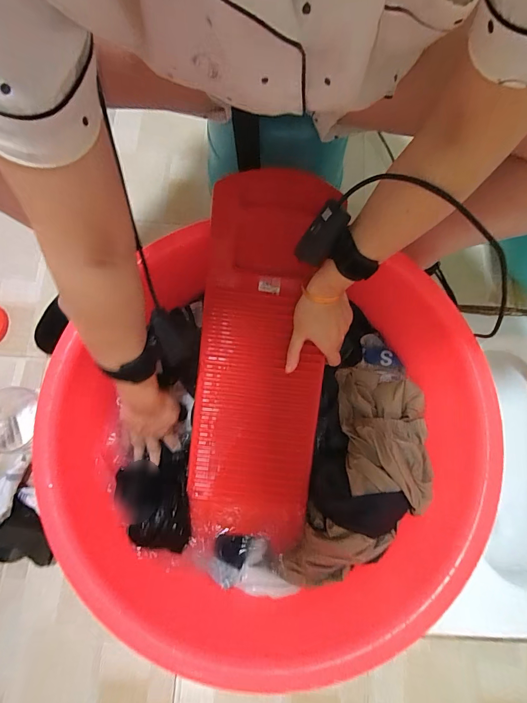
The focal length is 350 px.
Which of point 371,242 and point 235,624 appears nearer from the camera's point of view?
point 371,242

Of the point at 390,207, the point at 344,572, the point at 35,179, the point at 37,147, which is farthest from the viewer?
the point at 344,572

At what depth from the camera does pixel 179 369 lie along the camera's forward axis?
59.7 cm

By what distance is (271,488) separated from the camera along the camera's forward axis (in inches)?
21.16

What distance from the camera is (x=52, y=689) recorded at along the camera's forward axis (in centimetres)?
54.4

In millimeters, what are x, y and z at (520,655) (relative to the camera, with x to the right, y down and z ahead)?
(412, 488, 561)

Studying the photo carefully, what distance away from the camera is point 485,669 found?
0.56 metres

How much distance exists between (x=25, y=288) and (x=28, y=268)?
1.59 inches

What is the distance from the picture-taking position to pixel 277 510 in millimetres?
532

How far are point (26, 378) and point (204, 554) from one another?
44.5cm

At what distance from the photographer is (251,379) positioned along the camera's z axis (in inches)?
21.37

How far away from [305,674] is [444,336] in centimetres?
45.1

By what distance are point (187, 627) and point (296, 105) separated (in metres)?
0.57

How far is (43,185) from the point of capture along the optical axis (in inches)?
10.67

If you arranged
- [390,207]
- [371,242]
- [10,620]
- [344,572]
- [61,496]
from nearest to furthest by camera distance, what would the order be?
[390,207] → [371,242] → [61,496] → [344,572] → [10,620]

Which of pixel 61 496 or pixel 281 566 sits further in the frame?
pixel 281 566

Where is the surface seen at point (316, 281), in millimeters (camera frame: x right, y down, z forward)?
(67, -87, 437)

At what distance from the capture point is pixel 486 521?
1.390ft

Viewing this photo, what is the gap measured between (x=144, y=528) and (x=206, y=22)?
534 mm

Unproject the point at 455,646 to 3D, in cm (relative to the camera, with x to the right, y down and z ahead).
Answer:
(30.9, 47.5, 56.4)

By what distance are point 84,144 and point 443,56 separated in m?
0.29

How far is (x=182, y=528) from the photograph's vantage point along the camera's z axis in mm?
500

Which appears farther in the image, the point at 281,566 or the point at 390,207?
the point at 281,566
